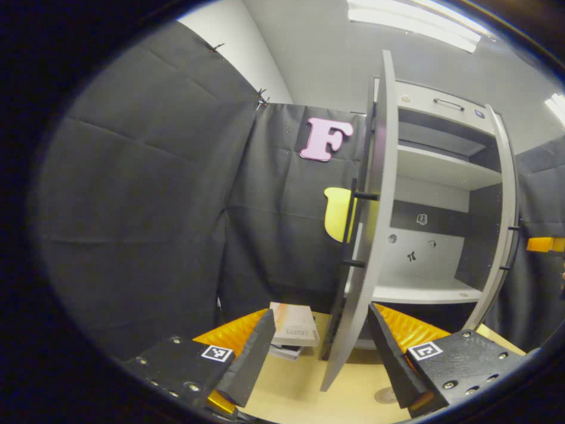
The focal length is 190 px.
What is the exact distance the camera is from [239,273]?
1.075m

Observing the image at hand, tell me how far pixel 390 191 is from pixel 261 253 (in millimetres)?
935

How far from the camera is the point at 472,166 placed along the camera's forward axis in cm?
35.2

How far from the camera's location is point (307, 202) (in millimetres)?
1034

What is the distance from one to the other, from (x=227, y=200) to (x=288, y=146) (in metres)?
0.524

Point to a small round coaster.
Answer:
(384, 394)

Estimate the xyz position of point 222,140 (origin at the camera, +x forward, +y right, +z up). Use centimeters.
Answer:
(99.8, -36.1, 46.2)

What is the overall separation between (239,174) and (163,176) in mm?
526

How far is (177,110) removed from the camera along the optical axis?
0.666 m

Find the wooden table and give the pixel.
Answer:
[303, 389]

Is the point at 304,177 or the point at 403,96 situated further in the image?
the point at 304,177

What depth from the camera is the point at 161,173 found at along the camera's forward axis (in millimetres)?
683

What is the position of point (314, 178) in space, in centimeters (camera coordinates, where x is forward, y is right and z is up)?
(104.9, 17.6, 21.5)

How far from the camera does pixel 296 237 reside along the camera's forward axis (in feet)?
3.326

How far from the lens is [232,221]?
1119 mm

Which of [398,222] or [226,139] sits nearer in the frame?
[398,222]

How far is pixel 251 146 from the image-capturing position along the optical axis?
1146 millimetres

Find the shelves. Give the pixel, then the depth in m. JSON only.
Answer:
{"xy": [428, 288], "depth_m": 0.466}

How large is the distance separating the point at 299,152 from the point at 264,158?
0.214 metres

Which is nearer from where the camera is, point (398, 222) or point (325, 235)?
point (398, 222)
